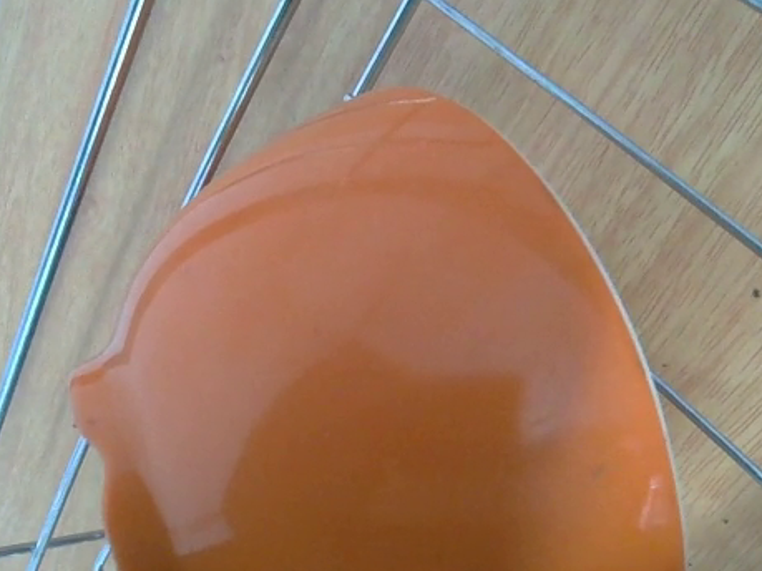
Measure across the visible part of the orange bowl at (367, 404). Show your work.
Actual size ≈ 6.7 cm
Edge pixels: (106, 528), (648, 376)
Size in the image = √((648 - 106)² + (528 - 376)²) = 563 px
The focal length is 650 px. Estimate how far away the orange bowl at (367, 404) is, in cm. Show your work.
Distance from the camera = focal length × actual size / size in the image = 650 × 6.7 / 563 = 7.7 cm
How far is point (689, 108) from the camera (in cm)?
14.2
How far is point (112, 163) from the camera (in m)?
0.27
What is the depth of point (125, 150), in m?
0.26
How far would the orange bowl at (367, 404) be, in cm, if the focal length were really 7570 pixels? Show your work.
Distance from the camera = focal length × actual size / size in the image = 7570 × 6.7 / 563 = 90.1 cm
